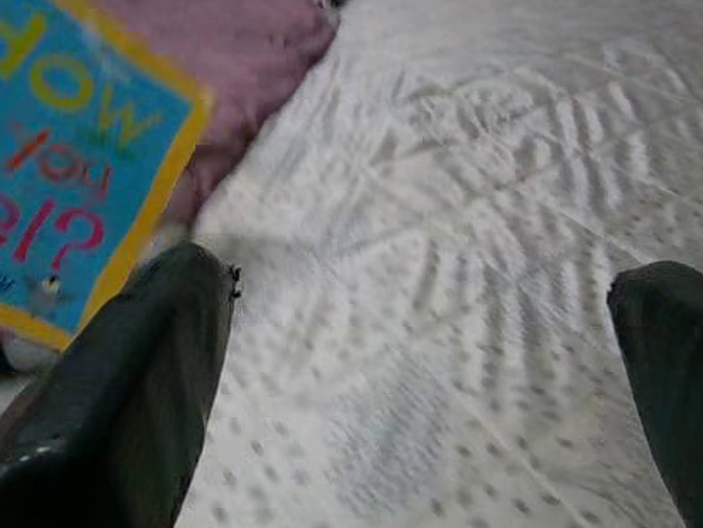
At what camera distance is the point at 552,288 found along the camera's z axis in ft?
1.300

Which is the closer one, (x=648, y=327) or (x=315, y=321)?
(x=648, y=327)

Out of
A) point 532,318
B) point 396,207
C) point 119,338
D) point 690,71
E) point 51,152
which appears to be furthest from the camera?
point 690,71

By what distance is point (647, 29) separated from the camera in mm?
794

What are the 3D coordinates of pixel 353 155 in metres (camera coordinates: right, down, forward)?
(0.002, -0.103, 0.545)

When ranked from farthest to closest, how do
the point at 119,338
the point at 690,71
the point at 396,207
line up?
the point at 690,71 → the point at 396,207 → the point at 119,338

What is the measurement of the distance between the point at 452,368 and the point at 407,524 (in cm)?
9.9

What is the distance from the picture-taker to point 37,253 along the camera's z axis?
30.4 cm

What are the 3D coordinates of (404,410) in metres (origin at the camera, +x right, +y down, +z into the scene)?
(0.031, 0.084, 0.327)

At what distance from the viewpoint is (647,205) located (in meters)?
0.470

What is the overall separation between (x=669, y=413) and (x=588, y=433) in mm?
252

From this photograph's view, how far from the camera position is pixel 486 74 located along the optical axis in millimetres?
680

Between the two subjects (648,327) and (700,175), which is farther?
(700,175)

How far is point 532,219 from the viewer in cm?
45.9

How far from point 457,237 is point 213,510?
0.258m

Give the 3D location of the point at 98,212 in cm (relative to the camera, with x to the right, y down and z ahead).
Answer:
(-13.7, -2.8, 31.7)

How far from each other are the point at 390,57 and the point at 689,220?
42.5cm

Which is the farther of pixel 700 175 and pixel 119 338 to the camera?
pixel 700 175

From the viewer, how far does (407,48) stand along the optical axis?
0.750m

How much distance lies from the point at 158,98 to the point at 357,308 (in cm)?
18.0

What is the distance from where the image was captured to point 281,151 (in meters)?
0.556

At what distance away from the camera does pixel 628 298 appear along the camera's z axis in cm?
9.3

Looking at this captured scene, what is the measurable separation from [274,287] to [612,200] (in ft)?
0.958
